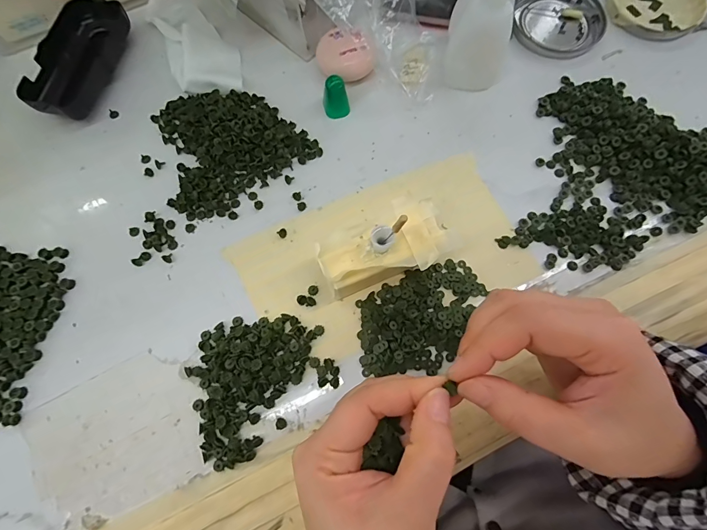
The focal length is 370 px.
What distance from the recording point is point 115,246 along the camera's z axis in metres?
0.270

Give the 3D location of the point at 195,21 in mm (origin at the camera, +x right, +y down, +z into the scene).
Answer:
(-140, -215, 324)

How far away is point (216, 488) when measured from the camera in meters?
0.224

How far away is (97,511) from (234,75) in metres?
0.325

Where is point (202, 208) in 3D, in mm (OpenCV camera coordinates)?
(-113, -42, 276)

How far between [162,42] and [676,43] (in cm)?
47.4

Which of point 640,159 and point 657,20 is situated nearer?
point 640,159

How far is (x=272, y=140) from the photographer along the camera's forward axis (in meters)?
0.285

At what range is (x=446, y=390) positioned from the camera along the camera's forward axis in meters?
0.174

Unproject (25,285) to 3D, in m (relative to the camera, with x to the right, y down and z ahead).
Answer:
(-0.229, 0.014, 0.259)

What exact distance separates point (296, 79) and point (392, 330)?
0.228 m

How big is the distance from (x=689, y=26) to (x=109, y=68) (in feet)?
1.630

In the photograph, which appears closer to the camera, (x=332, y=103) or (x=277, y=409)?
(x=277, y=409)

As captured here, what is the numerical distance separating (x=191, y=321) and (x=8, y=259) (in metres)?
0.141

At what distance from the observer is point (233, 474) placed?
22.7cm

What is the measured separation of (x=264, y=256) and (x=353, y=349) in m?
0.093

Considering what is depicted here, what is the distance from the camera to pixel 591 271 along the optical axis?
0.261 metres

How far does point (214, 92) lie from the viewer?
305 millimetres

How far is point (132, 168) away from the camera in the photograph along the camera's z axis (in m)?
0.290

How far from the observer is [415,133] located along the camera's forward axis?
0.298 m

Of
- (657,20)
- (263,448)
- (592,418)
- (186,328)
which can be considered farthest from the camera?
(657,20)

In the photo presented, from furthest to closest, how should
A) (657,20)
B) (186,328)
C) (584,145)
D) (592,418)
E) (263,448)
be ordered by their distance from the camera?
1. (657,20)
2. (584,145)
3. (186,328)
4. (263,448)
5. (592,418)

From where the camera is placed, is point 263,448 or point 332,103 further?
point 332,103
